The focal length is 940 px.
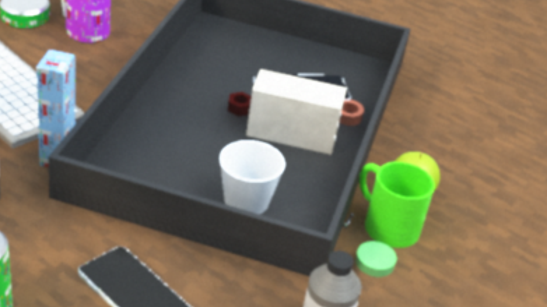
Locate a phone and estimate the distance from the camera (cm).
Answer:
(136, 293), 119.1 cm

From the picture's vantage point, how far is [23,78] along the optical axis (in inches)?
59.49

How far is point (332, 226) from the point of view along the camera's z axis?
1.237 m

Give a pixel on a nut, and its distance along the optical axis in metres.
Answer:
(239, 103), 1.521 metres

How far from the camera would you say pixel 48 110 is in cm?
131.1

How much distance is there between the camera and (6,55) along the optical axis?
5.111 ft

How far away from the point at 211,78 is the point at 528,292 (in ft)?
2.094

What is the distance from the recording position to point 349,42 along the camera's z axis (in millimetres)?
1725

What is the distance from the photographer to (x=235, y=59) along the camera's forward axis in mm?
1662

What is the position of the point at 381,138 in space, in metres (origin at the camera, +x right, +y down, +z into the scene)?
(0.176, -0.024, 1.534)

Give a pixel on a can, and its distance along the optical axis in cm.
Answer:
(88, 6), 159.8 cm

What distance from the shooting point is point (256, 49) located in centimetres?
169.7

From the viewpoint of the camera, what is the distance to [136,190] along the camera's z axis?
1.266 m

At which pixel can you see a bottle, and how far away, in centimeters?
(330, 304), 111.0 centimeters

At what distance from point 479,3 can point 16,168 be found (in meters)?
1.051

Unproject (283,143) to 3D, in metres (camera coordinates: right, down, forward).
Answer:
(0.015, -0.017, 1.485)
